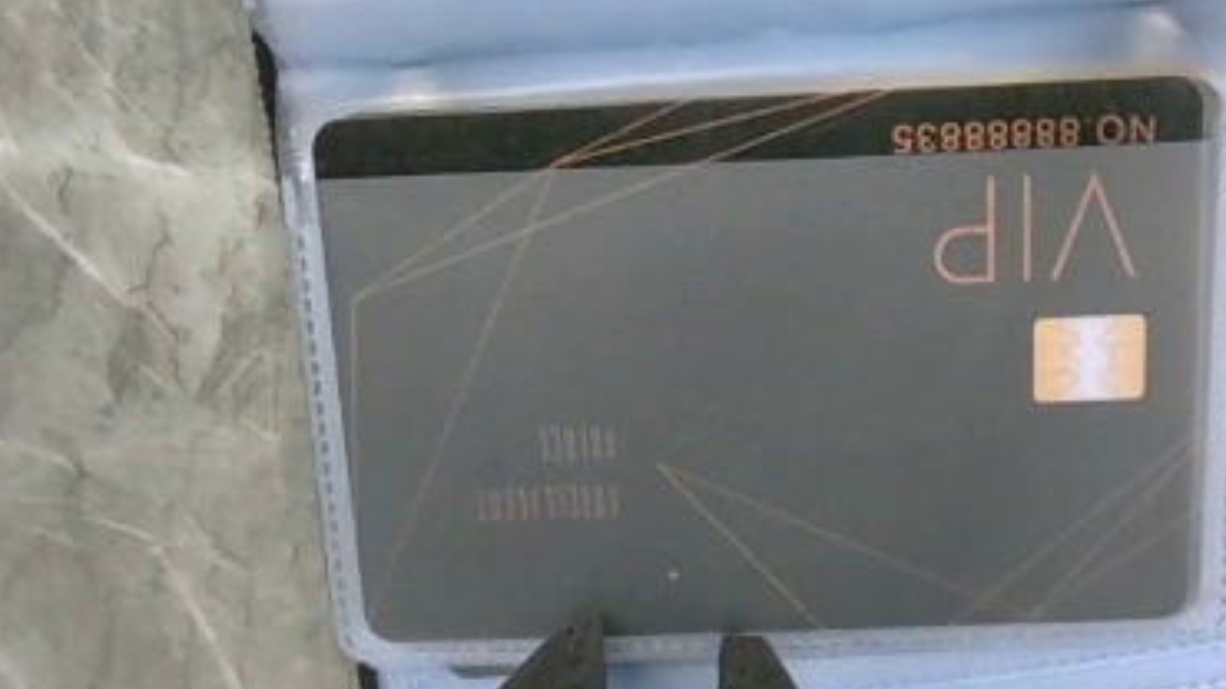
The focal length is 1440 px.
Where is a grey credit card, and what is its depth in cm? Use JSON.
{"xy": [773, 342], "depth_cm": 14.3}
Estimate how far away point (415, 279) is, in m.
0.144
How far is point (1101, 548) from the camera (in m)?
0.147
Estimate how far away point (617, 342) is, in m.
0.144
